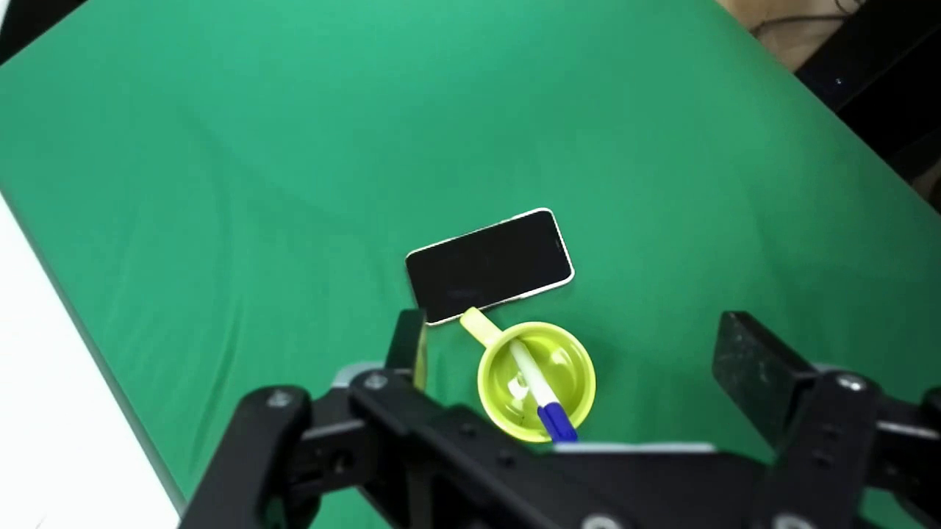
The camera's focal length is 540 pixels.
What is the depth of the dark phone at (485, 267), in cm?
50.2
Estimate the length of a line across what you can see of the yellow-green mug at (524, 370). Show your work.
Real size ≈ 8.4 cm
Edge pixels: (477, 383), (588, 354)
Apparent size = sqrt((588 - 477)^2 + (383 - 354)^2) = 115 px
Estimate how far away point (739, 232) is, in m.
0.489
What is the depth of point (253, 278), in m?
0.531
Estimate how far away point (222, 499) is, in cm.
8.2
